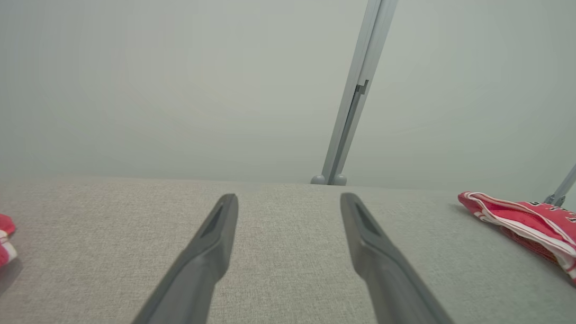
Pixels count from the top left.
What is the depth value of the surface at (565, 185)?
96.8 cm.
Distance from camera: which is greater, the surface at (24, 321) or the surface at (204, 92)?
The surface at (204, 92).
How far is the surface at (313, 119) from where the picture was taken?
65.9 cm.
Estimate, in the real 3D scene, the distance from the surface at (362, 218) to the surface at (149, 94).
57.7 cm.
The surface at (212, 269) — depth?
7.7 cm.
What's the z-distance of the surface at (362, 218) from the camera?
9.0 cm.
Estimate the distance that separates the surface at (24, 321) and the surface at (565, 185).
149.8 cm.
